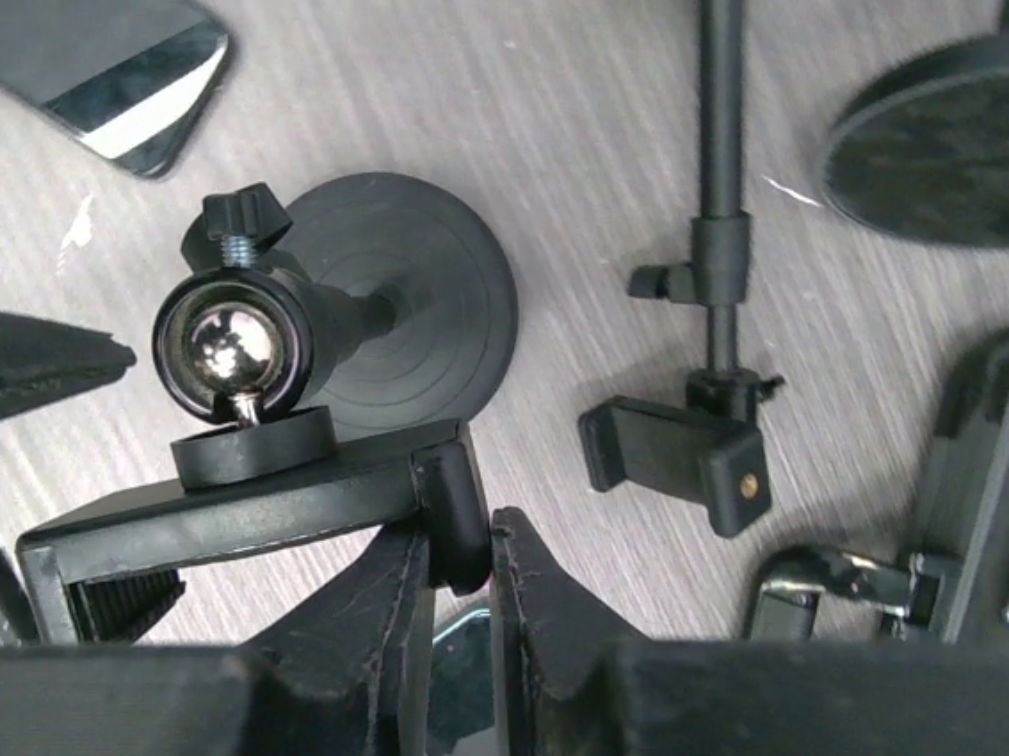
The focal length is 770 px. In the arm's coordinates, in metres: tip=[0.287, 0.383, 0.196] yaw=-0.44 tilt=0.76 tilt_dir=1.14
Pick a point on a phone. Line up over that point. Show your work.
Phone: pixel (114, 61)
Spot straight below the gripper: (461, 514)
Offset right in the image ≈ -0.144 m
Offset up in the image ≈ 0.142 m
Image right, in the arm's axes = (cos(yaw), sin(yaw)) = (cos(-0.44), sin(-0.44)) = (0.905, -0.426)
Image up, in the arm's axes = (-sin(yaw), cos(yaw)) = (0.426, 0.905)
Move = offset right × image right + offset up × image up = -0.144 × (0.905, -0.426) + 0.142 × (0.426, 0.905) = (-0.070, 0.190) m
Target = tip + move = (0.287, 0.383) + (-0.070, 0.190) = (0.217, 0.573) m
Distance to move = √((-0.070)² + 0.190²) = 0.202 m
Lined up to begin with (within 0.02 m)? 0.202 ≥ 0.02, so no
